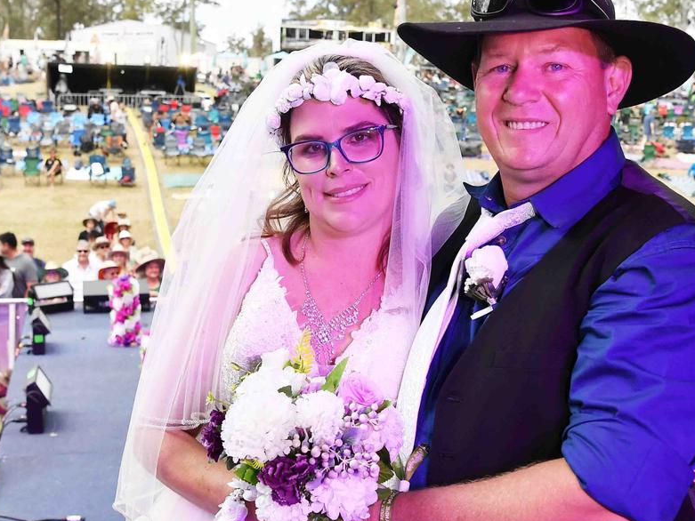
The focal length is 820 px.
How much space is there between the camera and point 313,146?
231 cm

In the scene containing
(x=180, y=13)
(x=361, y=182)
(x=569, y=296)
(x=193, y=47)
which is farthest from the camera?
(x=180, y=13)

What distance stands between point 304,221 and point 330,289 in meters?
0.27

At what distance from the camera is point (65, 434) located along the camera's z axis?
6.72 meters

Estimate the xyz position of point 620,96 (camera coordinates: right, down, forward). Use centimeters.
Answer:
(67, -40, 200)

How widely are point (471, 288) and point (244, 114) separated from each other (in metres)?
1.03

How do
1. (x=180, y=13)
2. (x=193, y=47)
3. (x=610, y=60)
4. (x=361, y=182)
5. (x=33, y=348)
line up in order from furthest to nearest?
1. (x=180, y=13)
2. (x=193, y=47)
3. (x=33, y=348)
4. (x=361, y=182)
5. (x=610, y=60)

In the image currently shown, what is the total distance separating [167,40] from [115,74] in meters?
10.3

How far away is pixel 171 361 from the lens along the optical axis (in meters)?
2.30

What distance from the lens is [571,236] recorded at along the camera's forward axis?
174 centimetres

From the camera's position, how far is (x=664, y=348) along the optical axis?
56.5 inches

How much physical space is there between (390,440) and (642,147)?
85.5 ft

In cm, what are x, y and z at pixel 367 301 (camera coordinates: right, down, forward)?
(6, 12, 239)

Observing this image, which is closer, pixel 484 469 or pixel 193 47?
pixel 484 469

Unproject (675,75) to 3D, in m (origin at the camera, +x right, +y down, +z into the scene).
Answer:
(0.82, -0.46, 2.03)

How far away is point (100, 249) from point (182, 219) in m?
9.63

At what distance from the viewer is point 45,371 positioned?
8335 mm

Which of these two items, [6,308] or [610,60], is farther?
[6,308]

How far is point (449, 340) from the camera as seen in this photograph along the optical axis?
192 centimetres

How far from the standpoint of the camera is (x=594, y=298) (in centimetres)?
158

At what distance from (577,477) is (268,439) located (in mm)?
615

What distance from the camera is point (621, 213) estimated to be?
168 cm
